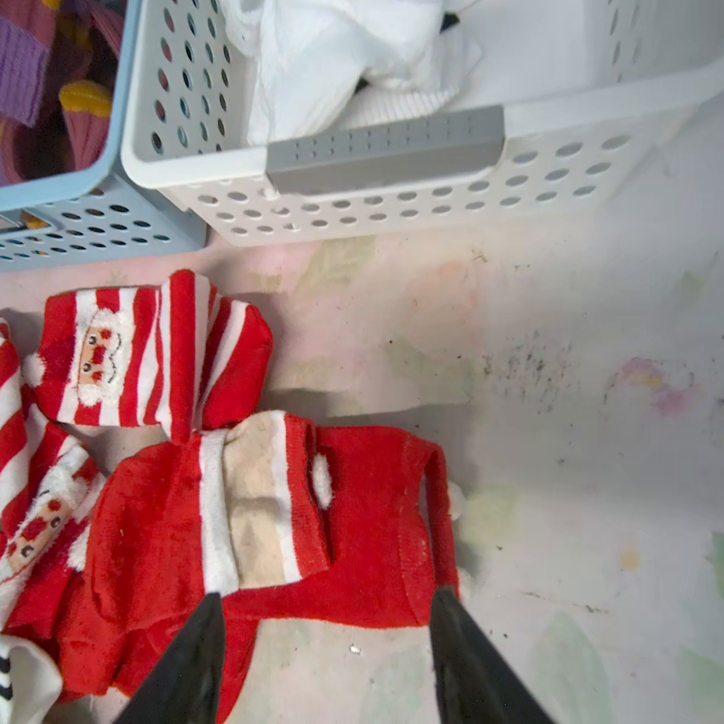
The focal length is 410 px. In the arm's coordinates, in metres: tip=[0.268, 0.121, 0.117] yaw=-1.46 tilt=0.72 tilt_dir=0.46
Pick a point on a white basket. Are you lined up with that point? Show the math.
White basket: at (575, 79)
Where the gripper would land if lowered straight down: (379, 538)
Offset right in the picture ≈ 0.104 m
Offset up in the picture ≈ 0.210 m
Picture right, in the arm's axes = (cos(yaw), sin(yaw)) = (cos(-1.46), sin(-1.46)) = (0.111, -0.994)
Picture up, in the arm's axes = (-sin(yaw), cos(yaw)) = (0.994, 0.111)
Move = offset right * picture right + offset up * picture up = 0.104 * (0.111, -0.994) + 0.210 * (0.994, 0.111) = (0.220, -0.080) m
New position = tip + move = (0.268, 0.121) + (0.220, -0.080) = (0.488, 0.041) m
Distance to move = sqrt(0.220^2 + (-0.080)^2) = 0.234 m
Lined up (within 0.02 m)? 0.234 >= 0.02, so no
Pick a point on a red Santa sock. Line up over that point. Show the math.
Red Santa sock: at (145, 355)
Where the gripper would land if lowered straight down: (379, 538)
Offset right in the picture ≈ -0.133 m
Offset up in the picture ≈ 0.088 m
Picture right, in the arm's axes = (cos(yaw), sin(yaw)) = (cos(-1.46), sin(-1.46)) = (0.111, -0.994)
Picture up, in the arm's axes = (-sin(yaw), cos(yaw)) = (0.994, 0.111)
Move = offset right * picture right + offset up * picture up = -0.133 * (0.111, -0.994) + 0.088 * (0.994, 0.111) = (0.073, 0.142) m
New position = tip + move = (0.268, 0.121) + (0.073, 0.142) = (0.341, 0.263) m
Distance to move = sqrt(0.073^2 + 0.142^2) = 0.160 m
Lined up before moving (within 0.02 m)? 0.160 >= 0.02, so no
